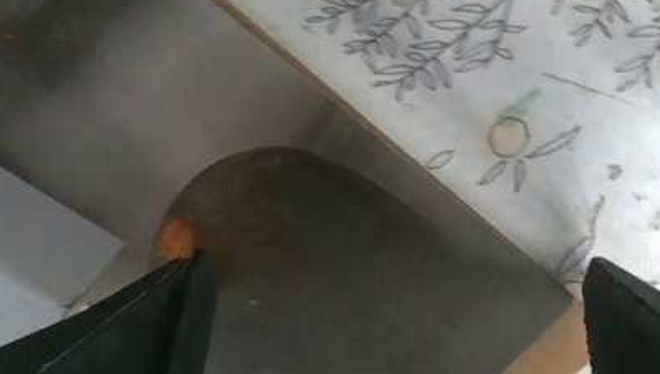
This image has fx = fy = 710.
Q1. Range to pixel (207, 95)?
A1. 14.2cm

Q2. Can you tell how far pixel (141, 368) is from the camera?
A2. 11.3cm

Q3. Where along the depth axis is pixel (253, 58), counting from the camera?
A3. 13.8cm

Q4. In the actual world, pixel (647, 20) is how far from pixel (207, 95)?
A4. 8.6cm

Q5. Between pixel (141, 368) and pixel (253, 58), how far is it?
A5. 6.0cm

